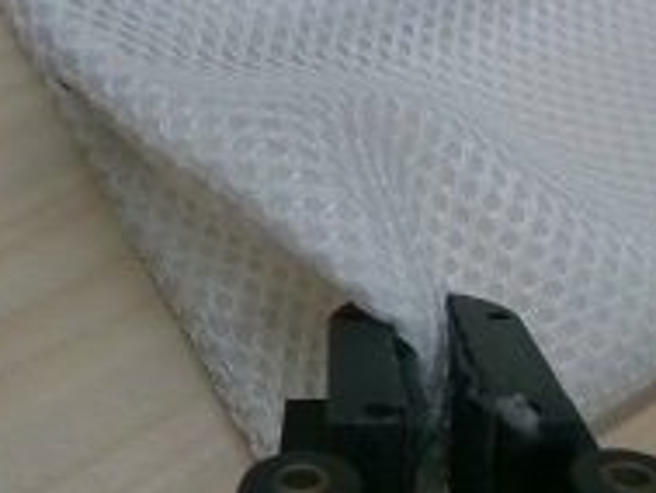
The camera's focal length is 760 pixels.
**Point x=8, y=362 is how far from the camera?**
120 mm

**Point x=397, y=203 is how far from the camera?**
110 mm

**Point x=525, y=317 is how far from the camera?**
110 mm

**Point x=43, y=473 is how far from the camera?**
112 mm

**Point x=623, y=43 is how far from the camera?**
170 mm

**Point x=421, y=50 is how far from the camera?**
158 mm

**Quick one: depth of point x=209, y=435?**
113 mm

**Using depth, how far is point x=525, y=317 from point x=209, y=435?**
50 mm

